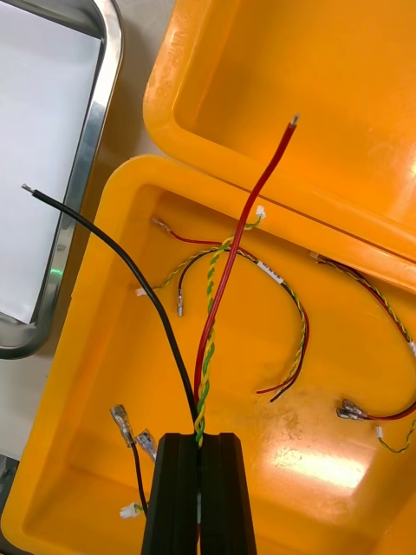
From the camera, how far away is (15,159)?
0.243 metres

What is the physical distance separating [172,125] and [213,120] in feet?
0.229

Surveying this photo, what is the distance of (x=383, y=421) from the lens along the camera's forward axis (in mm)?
284

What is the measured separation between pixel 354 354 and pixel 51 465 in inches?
9.90

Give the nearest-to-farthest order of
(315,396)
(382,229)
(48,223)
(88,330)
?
(382,229) < (88,330) < (48,223) < (315,396)

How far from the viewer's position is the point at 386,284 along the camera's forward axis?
25.4cm

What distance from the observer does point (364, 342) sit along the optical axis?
0.267m

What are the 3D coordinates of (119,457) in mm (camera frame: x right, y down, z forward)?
(-74, 165, 311)

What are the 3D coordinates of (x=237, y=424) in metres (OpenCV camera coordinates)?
(0.032, 0.126, 0.293)

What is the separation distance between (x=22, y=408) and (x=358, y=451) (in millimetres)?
300

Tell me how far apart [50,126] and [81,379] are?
0.588 feet

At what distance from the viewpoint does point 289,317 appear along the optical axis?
0.264 m

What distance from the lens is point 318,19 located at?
211 mm

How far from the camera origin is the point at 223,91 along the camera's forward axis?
0.739ft

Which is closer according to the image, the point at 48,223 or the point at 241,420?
the point at 48,223

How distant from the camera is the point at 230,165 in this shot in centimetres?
17.6

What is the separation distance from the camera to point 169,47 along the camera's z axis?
0.162 meters

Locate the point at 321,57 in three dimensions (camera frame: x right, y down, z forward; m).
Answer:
(0.077, -0.141, 0.217)

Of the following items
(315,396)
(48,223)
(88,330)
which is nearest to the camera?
(88,330)

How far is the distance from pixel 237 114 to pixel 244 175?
0.077 m

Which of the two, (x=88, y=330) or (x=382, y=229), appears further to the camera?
(x=88, y=330)

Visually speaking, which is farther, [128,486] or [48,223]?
[128,486]

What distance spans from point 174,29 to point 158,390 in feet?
0.819
